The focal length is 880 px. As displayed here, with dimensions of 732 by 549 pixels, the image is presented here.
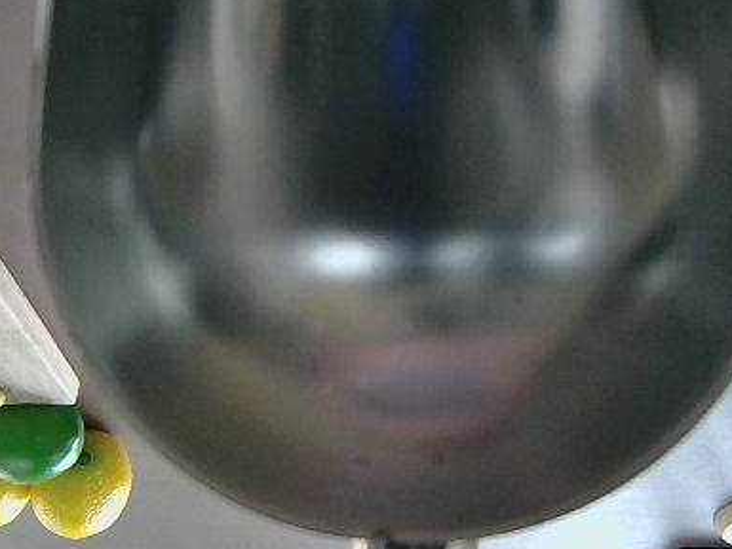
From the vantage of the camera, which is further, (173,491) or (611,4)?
(173,491)

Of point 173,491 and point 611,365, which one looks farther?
point 173,491

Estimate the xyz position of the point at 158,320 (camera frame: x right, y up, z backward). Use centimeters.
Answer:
(-2.6, -0.6, -10.9)

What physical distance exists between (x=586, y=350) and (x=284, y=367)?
1.51 inches

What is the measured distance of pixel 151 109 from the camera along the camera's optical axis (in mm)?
109

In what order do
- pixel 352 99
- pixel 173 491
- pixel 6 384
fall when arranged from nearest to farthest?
pixel 352 99 → pixel 6 384 → pixel 173 491

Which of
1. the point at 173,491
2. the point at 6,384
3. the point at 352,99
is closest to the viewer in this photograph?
the point at 352,99

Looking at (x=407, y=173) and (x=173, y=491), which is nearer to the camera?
(x=407, y=173)

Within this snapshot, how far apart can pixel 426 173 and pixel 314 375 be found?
2.9 cm

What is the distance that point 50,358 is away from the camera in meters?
0.476

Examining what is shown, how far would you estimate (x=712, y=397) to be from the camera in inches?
4.97

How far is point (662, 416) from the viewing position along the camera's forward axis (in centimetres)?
11.9

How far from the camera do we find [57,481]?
21.81 inches

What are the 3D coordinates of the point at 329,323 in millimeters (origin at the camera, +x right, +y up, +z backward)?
(-4, -6, -108)

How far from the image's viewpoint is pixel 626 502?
0.702 m

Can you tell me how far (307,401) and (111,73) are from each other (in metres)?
0.048

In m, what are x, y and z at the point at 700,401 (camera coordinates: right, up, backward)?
(0.046, -0.018, -0.125)

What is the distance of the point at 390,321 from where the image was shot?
0.108 metres

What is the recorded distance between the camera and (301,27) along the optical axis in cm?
10.7

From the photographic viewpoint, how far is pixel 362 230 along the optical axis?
10.9 cm

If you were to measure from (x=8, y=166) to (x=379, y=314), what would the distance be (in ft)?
0.946

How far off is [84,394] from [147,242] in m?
0.462
